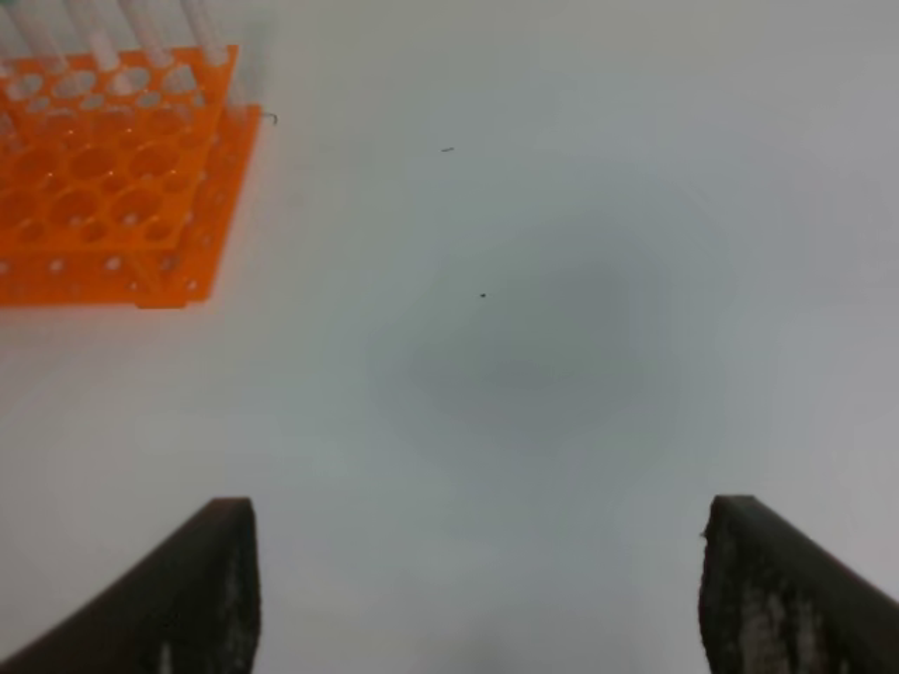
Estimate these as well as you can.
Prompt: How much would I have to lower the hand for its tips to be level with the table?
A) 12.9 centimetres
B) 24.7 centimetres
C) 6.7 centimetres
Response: B

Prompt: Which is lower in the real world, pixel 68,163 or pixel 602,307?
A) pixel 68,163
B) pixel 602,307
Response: B

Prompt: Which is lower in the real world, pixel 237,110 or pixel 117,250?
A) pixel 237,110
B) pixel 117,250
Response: A

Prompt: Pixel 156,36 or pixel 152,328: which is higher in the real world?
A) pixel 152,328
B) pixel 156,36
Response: B

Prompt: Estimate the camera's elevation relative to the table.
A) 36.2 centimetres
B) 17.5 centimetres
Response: A

